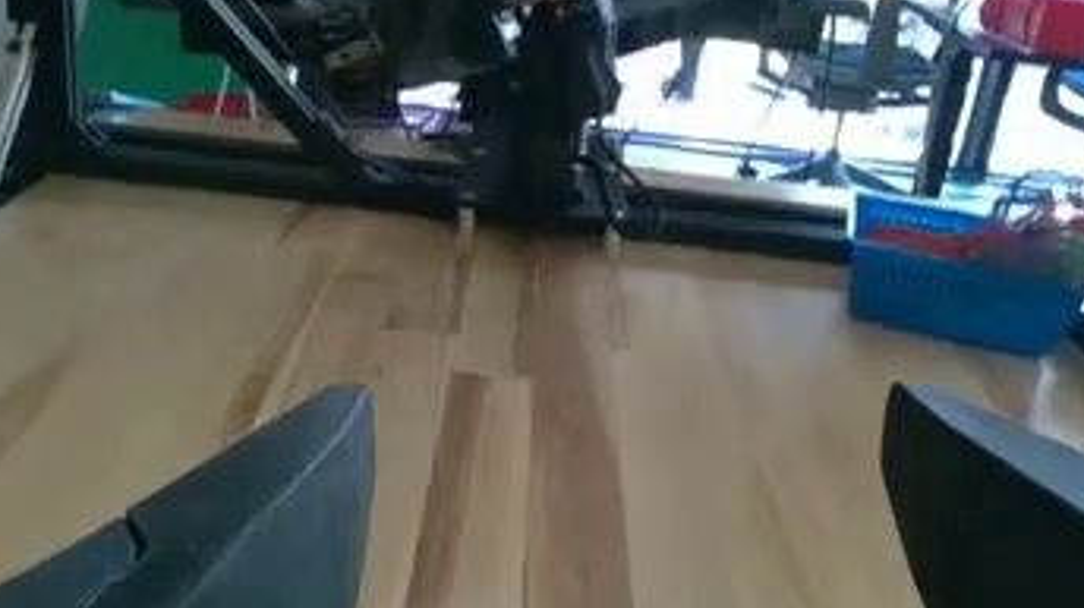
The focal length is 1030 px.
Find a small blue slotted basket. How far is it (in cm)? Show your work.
Position in the image: (981, 307)
Edges: (853, 252), (1083, 305)
Apparent size = sqrt((1083 - 853)**2 + (305 - 252)**2) = 236 px
True size ~ 14.6 cm
Distance from the camera = focal length * true size / apparent size = 1030 * 14.6 / 236 = 63.7 cm
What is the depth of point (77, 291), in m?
0.58
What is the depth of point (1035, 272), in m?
0.65
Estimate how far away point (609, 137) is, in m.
0.79
